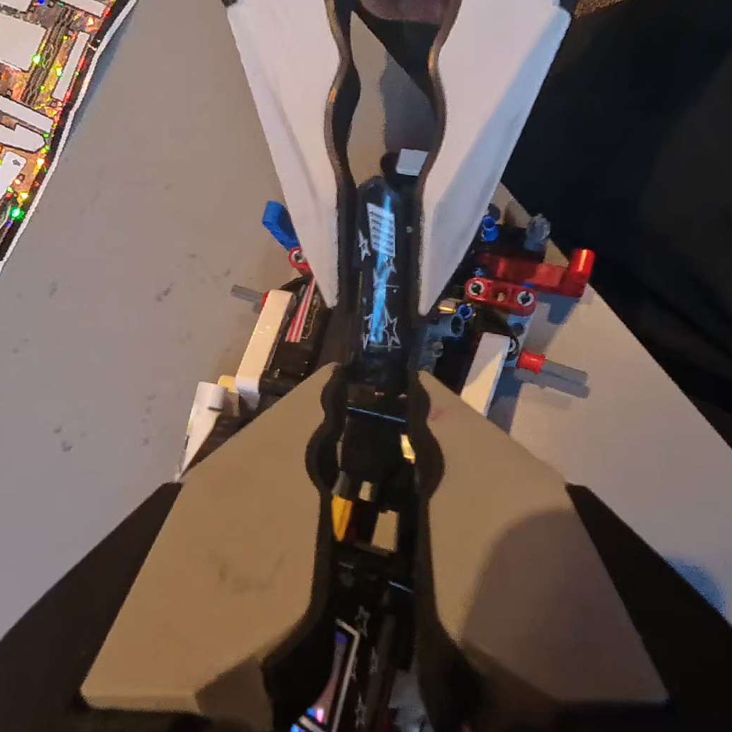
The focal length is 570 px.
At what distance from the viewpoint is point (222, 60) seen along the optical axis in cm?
27.1

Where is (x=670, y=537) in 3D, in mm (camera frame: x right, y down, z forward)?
(102, 58, 183)

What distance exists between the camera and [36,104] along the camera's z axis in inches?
11.36

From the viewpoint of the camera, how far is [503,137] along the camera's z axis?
0.402 ft

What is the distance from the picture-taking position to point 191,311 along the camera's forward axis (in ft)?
0.812

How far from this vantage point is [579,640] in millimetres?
66

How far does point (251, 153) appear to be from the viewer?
0.257 meters

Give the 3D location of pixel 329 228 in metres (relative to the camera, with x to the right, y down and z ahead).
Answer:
(-0.008, -0.029, 0.127)

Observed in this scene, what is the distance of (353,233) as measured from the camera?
0.429 ft

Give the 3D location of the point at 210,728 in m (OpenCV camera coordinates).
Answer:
(-0.017, 0.039, 0.058)

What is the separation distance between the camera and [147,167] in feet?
0.882

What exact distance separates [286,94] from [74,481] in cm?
19.3

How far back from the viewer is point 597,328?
0.674ft
